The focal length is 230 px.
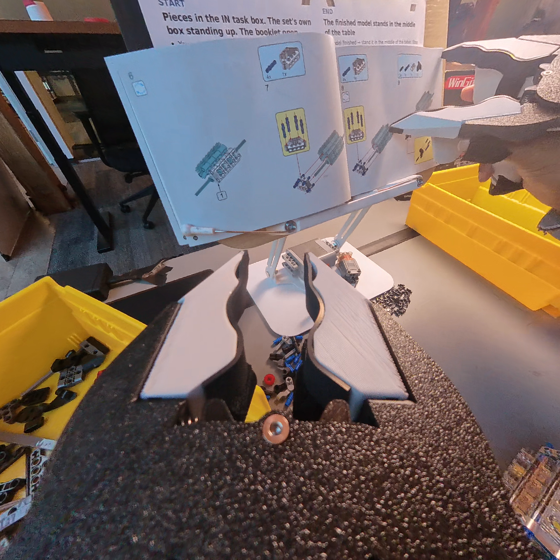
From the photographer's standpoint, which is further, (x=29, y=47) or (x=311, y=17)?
(x=29, y=47)

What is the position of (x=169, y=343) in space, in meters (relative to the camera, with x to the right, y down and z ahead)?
(-0.036, 0.021, 0.077)

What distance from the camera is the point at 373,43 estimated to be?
22.3 cm

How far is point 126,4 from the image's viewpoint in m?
0.14

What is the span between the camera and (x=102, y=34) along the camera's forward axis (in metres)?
0.99

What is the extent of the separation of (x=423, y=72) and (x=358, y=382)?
1.132ft

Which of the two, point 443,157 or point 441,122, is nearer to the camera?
point 441,122

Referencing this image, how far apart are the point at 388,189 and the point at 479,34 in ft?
1.44

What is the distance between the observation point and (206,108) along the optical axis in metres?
0.17

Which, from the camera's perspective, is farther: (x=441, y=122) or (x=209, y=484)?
(x=441, y=122)

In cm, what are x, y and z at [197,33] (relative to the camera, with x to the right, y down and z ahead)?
(-5.7, -17.0, 16.3)

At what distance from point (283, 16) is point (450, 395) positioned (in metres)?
0.27

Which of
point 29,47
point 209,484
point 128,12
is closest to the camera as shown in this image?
point 209,484

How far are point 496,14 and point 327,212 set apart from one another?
0.54m

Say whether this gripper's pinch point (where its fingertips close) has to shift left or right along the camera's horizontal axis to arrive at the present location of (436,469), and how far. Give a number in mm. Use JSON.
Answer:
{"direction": "right", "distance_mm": 31}

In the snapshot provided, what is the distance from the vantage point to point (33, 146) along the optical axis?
169.8cm

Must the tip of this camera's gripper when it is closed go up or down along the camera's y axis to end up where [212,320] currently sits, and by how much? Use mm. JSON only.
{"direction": "down", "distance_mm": 29}

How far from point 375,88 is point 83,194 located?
73.75 inches

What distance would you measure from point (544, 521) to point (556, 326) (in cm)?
27.5

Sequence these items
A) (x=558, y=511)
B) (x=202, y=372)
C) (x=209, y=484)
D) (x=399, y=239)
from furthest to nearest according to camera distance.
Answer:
(x=399, y=239)
(x=558, y=511)
(x=202, y=372)
(x=209, y=484)

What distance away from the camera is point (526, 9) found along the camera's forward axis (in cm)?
39.6

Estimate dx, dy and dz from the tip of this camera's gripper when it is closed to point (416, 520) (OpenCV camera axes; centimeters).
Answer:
(2.3, 5.5, -11.3)

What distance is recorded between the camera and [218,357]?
7.2cm

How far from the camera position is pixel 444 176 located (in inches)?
18.70

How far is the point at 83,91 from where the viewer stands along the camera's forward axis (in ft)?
4.80

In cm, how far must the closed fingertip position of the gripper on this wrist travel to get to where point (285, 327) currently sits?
19.5

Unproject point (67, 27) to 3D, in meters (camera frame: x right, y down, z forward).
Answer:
(-0.800, -0.951, 0.886)
